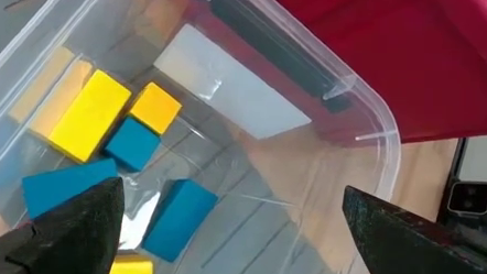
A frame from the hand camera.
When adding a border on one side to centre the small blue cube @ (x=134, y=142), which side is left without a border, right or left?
right
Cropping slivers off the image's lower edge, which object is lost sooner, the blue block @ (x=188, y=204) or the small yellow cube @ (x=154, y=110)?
the blue block
